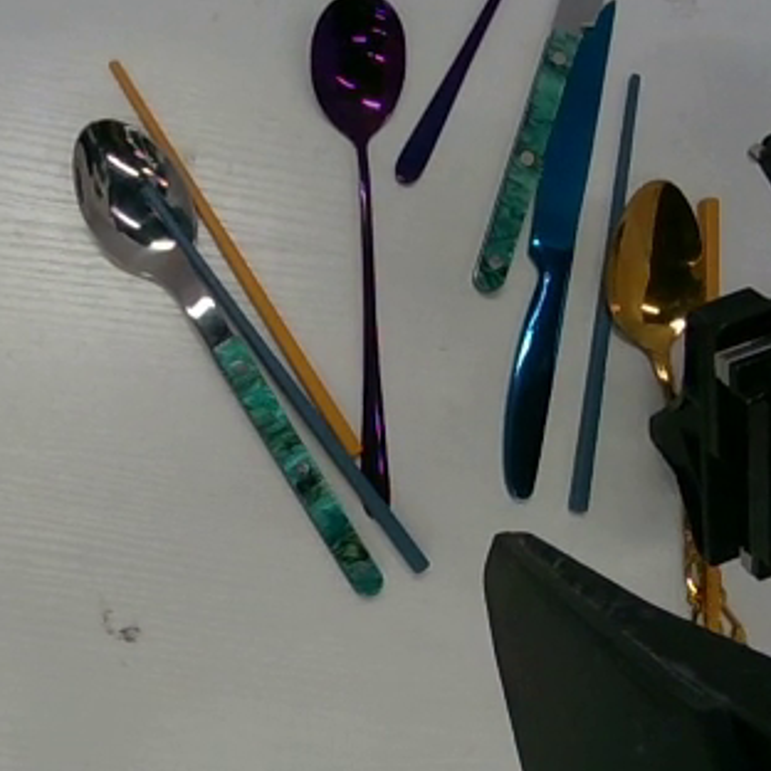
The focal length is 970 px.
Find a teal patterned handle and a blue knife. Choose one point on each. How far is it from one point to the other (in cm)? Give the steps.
Teal patterned handle: at (231, 352), depth ≈ 37.6 cm
Blue knife: at (554, 226), depth ≈ 39.5 cm
Gap in the image plane ≈ 14.3 cm
Depth gap = 39.5 - 37.6 = 1.9 cm
Total distance = √(gap in the image plane² + depth gap²) = √(14.3² + 1.9²) = 14.4 cm
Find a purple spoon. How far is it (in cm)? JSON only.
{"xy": [357, 43], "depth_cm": 37.4}
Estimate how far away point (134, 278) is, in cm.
38.4
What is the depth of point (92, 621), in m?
0.374
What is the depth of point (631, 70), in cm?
40.6
